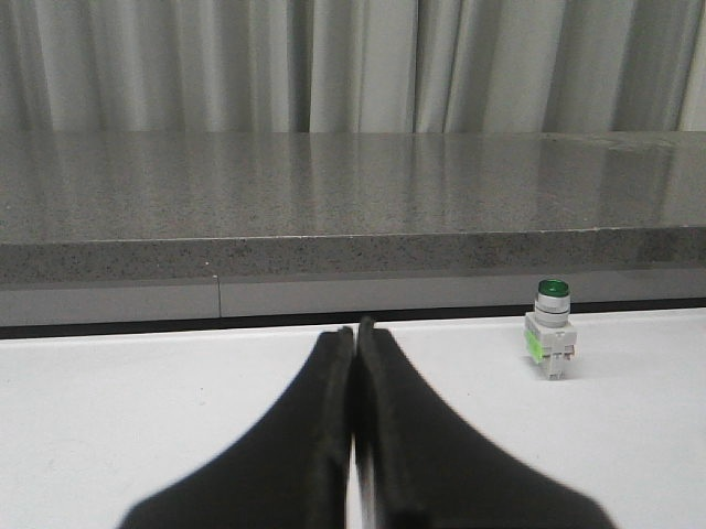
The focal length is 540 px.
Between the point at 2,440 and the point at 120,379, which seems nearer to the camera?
the point at 2,440

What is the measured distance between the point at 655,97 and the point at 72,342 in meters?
1.197

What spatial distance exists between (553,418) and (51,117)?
1029 millimetres

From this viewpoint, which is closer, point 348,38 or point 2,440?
point 2,440

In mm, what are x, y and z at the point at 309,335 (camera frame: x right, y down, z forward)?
(-43, 93, 523)

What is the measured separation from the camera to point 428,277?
1.798 ft

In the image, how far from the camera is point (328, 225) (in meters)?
0.537

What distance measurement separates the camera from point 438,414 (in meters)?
0.082

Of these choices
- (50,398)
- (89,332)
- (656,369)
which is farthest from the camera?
(89,332)

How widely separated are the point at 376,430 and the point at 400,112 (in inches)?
41.37

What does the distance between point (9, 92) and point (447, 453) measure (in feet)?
3.948

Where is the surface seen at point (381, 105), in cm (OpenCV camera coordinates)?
(5.5, -27.1, 108.8)

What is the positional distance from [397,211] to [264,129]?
1.954ft

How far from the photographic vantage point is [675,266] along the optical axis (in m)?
0.568

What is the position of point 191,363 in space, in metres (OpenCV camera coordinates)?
(-0.142, 0.108, 0.476)

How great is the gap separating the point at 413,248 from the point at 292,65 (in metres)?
0.651

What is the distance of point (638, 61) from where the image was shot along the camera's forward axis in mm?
1147

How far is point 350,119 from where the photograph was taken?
112.1 cm

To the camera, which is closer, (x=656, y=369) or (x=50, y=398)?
(x=50, y=398)

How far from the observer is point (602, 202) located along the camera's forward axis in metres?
0.630

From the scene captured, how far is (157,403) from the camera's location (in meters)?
0.422

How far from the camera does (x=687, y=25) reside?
3.614 ft

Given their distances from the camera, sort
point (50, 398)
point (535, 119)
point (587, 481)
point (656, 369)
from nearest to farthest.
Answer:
point (587, 481) → point (50, 398) → point (656, 369) → point (535, 119)
